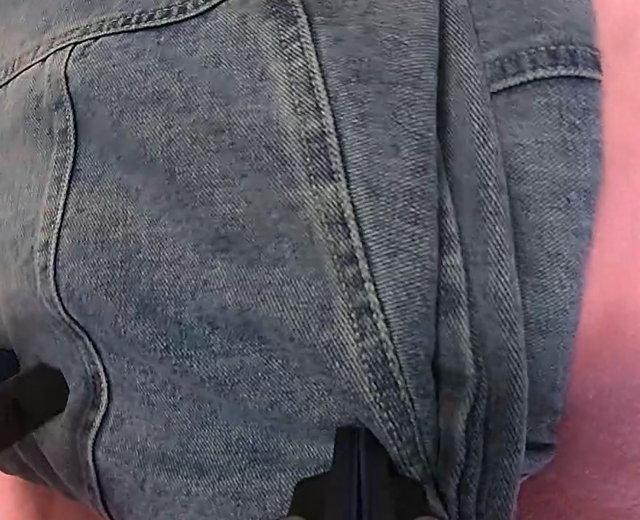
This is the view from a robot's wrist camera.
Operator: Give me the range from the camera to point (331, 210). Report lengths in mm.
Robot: 112
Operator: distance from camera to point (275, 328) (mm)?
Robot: 115
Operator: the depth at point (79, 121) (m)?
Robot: 0.143
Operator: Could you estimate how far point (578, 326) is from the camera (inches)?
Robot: 4.2
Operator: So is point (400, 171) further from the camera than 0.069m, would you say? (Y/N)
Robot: Y
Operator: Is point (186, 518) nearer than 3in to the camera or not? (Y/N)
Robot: N
